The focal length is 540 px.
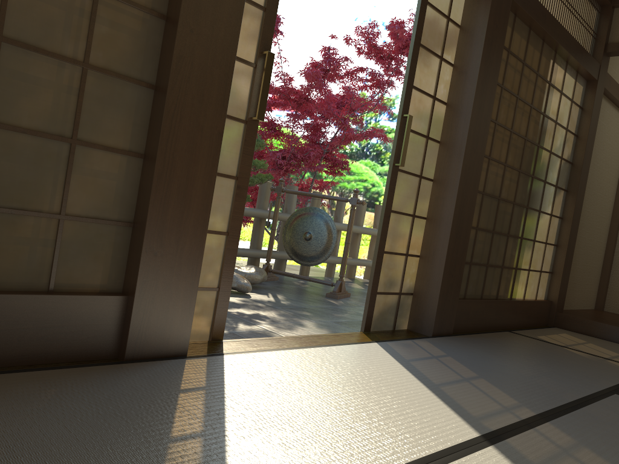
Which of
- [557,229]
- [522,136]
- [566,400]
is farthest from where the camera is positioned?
[557,229]

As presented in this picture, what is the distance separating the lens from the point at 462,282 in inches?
146

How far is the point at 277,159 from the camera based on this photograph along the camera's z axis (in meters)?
6.54

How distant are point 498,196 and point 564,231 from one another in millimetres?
1309

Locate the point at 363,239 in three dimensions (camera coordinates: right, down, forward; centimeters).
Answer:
(105, 15, 1044)

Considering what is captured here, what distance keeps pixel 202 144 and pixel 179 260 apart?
438 millimetres

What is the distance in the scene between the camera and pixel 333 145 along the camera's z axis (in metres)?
7.19

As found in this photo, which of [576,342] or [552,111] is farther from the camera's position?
[552,111]

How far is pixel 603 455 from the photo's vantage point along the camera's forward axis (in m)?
1.75

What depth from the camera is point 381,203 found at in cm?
1046

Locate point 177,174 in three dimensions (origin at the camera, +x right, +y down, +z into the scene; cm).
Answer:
(-48, -21, 194)

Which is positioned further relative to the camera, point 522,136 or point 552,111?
point 552,111

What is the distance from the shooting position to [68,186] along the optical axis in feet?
5.77

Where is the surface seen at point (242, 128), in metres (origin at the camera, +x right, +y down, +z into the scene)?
(-0.30, -0.45, 2.36)

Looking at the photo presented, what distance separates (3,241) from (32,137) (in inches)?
13.1

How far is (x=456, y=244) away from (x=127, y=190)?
219 cm

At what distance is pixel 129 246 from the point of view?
1.94 meters

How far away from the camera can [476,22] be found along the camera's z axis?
335 centimetres

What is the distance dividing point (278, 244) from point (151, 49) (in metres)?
4.38

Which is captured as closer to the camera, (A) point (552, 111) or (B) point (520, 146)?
(B) point (520, 146)

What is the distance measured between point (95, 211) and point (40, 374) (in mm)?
553

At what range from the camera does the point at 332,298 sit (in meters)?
4.97

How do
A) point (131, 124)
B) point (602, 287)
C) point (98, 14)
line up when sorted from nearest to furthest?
point (98, 14), point (131, 124), point (602, 287)
